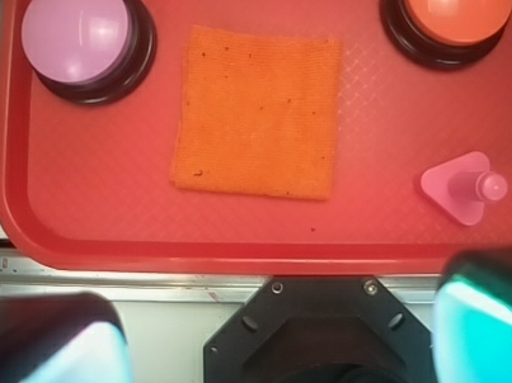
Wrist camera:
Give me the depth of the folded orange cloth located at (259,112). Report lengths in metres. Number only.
0.270
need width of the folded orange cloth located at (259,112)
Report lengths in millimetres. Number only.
101
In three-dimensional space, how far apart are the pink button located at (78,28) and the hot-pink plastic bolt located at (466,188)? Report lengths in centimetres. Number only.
26.3
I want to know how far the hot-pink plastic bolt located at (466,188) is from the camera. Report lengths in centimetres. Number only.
26.6
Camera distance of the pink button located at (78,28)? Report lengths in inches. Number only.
9.9
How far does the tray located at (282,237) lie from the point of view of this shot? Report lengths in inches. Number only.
10.9
